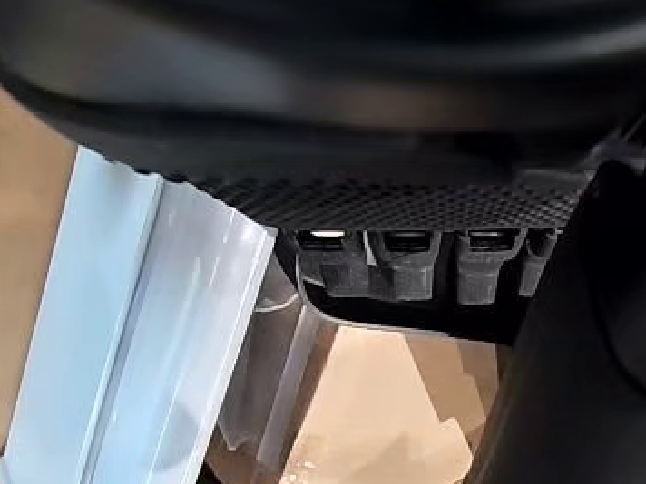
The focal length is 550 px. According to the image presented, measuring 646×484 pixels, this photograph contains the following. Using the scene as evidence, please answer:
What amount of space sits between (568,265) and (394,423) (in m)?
0.28

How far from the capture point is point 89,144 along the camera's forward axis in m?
0.07

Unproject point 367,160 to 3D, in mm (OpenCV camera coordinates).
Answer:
(5, -9, 66)

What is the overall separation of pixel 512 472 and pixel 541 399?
1.3 centimetres

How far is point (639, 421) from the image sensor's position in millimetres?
54

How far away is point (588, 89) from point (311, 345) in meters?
0.28

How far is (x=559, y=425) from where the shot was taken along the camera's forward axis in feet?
0.20

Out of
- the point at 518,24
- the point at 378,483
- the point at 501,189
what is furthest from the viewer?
the point at 378,483

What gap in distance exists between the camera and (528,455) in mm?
66

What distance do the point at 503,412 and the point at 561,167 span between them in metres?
0.03

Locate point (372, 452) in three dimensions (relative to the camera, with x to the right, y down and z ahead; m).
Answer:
(0.028, 0.127, 0.322)

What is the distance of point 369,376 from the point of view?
1.022 ft

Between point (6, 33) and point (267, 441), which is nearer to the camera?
point (6, 33)

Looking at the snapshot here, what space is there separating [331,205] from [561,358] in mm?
43

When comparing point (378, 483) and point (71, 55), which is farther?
point (378, 483)

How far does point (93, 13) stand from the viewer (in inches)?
2.29

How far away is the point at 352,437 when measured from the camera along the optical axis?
0.32m

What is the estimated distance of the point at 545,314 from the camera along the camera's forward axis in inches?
2.46

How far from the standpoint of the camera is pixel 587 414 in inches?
2.29

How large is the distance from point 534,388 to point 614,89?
0.117ft

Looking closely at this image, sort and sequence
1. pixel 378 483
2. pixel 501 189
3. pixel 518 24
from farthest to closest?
1. pixel 378 483
2. pixel 501 189
3. pixel 518 24

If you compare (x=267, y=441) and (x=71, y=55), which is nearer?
(x=71, y=55)

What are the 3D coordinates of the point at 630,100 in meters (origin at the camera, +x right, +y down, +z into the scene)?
(0.029, -0.014, 0.051)
